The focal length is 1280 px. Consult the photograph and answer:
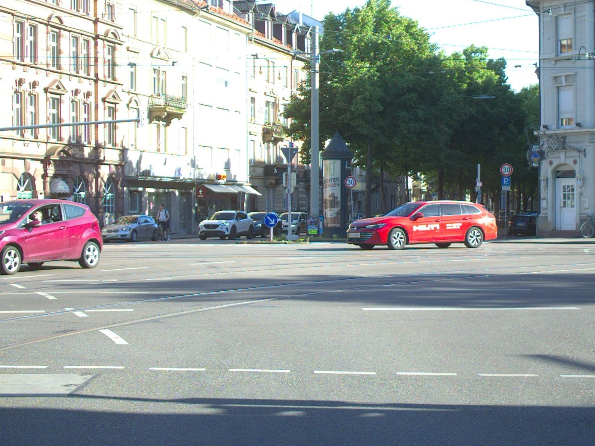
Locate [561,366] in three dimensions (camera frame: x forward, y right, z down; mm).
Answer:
(11618, 2398, 1293)

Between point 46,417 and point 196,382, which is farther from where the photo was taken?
point 196,382

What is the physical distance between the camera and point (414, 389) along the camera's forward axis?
1015cm

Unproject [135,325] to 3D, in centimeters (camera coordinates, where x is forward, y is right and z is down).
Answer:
(1476, -186, 116)

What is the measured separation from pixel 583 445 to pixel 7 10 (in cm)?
5832

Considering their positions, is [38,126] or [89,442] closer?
[89,442]

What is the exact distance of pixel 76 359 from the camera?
37.9 ft

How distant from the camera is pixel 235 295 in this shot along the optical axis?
1897 centimetres

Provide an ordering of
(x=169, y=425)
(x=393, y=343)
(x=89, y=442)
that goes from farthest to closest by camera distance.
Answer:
(x=393, y=343)
(x=169, y=425)
(x=89, y=442)

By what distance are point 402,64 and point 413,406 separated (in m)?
61.5

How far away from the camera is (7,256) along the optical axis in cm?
2487

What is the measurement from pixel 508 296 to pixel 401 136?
54.4 meters

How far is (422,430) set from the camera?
27.6 ft

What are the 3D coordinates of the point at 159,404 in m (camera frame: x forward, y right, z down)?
(9.17, -0.98, 1.29)

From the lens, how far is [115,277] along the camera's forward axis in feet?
78.0

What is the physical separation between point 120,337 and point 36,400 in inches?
171

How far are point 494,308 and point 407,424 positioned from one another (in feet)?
29.1

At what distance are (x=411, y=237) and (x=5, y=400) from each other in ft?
96.3

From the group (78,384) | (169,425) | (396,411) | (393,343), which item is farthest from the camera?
(393,343)

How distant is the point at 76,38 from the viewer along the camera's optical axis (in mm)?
70088

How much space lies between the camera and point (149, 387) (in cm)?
983

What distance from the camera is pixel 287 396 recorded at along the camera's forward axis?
9.62 m

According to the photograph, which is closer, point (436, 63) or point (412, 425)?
point (412, 425)
